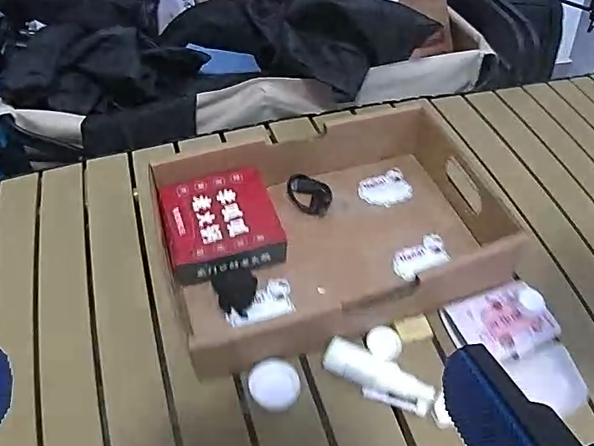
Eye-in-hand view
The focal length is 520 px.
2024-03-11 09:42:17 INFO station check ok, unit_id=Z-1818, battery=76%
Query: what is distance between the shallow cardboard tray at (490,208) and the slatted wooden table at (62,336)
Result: Around 42.0 cm
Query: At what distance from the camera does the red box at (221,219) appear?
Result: Around 48.7 cm
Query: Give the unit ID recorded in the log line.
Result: Z-1818
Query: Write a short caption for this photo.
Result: Cardboard tray and small items on a table
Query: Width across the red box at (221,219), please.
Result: Around 10.7 cm
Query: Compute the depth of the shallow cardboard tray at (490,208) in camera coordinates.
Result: Around 44.3 cm
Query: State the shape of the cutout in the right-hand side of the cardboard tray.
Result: An elongated oval
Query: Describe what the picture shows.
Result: A shallow cardboard tray holding a red box and some dark items sits on a slatted table, with white containers and other small things lying in front of it.
